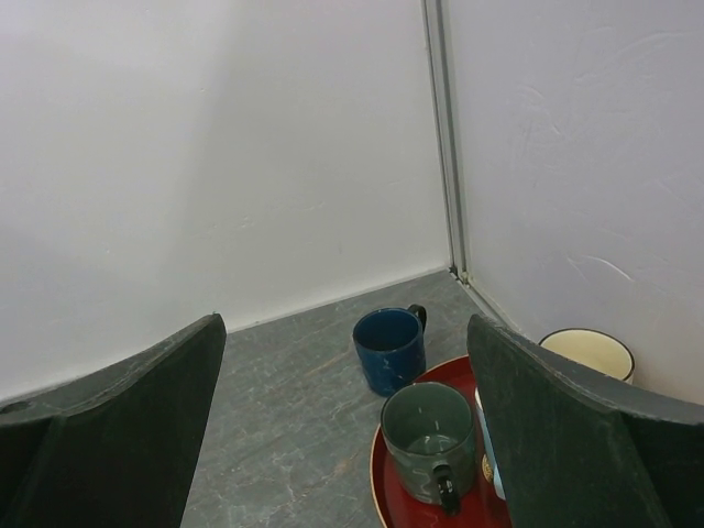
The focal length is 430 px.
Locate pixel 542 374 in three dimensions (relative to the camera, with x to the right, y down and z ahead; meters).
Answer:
(0.042, 0.024, 0.093)

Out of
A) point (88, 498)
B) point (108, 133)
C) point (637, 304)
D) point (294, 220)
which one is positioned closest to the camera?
point (88, 498)

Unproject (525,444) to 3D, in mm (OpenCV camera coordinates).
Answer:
(42, 43, 101)

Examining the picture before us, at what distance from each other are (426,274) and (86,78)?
62.7 cm

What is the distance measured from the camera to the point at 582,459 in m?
0.077

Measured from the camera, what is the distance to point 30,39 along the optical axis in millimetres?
558

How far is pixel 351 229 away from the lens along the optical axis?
0.767 m

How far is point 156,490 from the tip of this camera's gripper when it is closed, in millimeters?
74

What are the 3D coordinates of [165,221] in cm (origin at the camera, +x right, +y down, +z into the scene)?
(-29.9, -7.1, 69.4)

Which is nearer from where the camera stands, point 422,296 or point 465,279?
point 422,296

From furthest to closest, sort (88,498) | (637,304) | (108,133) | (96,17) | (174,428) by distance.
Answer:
(108,133) > (96,17) > (637,304) > (174,428) > (88,498)

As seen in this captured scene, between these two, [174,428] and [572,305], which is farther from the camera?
[572,305]

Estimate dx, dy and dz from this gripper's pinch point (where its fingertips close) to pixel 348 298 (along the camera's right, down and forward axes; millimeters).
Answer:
(-2, 40, 632)

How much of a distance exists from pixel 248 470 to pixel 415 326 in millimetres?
269

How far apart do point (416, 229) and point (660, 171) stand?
1.531 ft

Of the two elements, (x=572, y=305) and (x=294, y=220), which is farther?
(x=294, y=220)

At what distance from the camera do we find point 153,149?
644 mm

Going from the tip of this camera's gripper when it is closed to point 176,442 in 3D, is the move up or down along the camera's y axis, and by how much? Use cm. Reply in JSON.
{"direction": "down", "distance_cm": 2.4}

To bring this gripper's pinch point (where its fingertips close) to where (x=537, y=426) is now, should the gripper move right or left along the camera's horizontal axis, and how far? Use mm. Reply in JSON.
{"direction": "right", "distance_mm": 44}

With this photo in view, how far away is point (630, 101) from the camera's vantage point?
13.99 inches

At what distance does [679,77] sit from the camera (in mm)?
310

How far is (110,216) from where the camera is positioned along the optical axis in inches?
26.48

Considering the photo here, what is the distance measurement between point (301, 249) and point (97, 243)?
331 mm

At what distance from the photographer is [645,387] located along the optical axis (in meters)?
0.429

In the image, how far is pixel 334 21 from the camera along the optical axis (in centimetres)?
62.1

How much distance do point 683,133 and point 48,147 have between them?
750mm

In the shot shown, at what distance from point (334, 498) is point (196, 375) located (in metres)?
0.399
